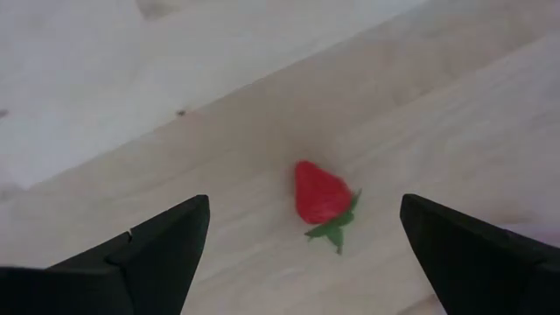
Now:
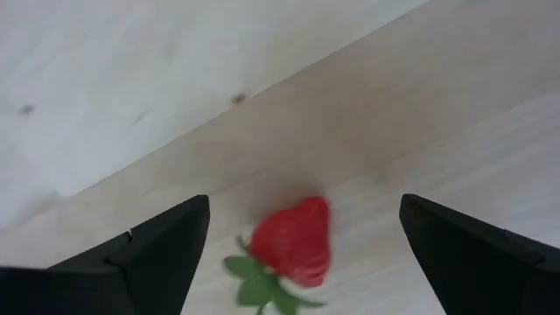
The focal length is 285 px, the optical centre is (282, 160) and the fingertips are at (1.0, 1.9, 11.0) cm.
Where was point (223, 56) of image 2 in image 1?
[171, 82]
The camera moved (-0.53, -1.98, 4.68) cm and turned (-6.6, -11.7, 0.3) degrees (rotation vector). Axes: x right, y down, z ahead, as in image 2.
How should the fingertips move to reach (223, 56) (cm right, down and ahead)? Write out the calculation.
In image 1: (171, 82)
Lens distortion: small
Without the rotation = (171, 82) rotated by (6.6, 11.7, -0.3) degrees = (231, 51)
Shift in x = 231 - 223 = 8 px, too small to triangulate
Depth by eye ≈ 10.3 cm
Right of the camera = (x - centre x) * depth / focal length = (223 - 282) * 10.3 / 285 = -2.1 cm
Down from the camera = (y - centre y) * depth / focal length = (56 - 160) * 10.3 / 285 = -3.8 cm
From the fingertips = (right, down, depth) - fingertips = (-2.1, -3.8, 10.3) - (1.0, 1.9, 11.0) = (-3.1, -5.7, -0.7) cm
Between the fingers? no
